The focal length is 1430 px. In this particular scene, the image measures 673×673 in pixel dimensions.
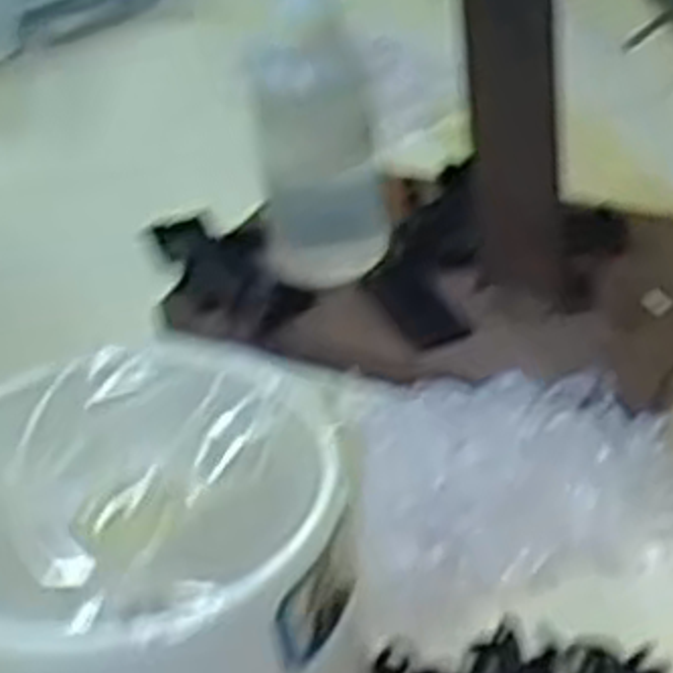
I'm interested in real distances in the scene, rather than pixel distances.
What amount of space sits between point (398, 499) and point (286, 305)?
3.80 inches

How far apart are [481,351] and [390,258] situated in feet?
0.177

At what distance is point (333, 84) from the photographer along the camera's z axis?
1.281ft

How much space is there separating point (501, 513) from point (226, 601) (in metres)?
0.119

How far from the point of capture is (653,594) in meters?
0.324

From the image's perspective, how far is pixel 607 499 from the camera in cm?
34.3

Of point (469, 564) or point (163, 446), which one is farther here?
point (469, 564)

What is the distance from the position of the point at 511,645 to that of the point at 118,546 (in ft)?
0.321

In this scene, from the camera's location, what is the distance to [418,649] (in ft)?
1.021

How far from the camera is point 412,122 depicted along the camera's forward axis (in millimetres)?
537

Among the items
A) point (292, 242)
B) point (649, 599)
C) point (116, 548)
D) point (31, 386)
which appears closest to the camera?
point (116, 548)

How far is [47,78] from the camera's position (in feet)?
1.947

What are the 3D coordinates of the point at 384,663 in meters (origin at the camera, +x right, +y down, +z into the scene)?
(0.010, 0.070, 0.309)

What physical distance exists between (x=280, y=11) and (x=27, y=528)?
0.455 meters

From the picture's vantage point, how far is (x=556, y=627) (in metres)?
0.312

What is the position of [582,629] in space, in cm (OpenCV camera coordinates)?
(5.2, 6.2, 31.1)

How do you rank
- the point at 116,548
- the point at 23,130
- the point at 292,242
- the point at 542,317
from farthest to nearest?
the point at 23,130
the point at 292,242
the point at 542,317
the point at 116,548

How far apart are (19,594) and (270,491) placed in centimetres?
4.9

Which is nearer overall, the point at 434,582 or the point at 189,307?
the point at 434,582

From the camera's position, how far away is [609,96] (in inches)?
20.58

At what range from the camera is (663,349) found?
0.390 metres

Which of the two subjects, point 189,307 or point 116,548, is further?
point 189,307

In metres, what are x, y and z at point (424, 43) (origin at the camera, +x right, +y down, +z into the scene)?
(0.036, -0.120, 0.589)
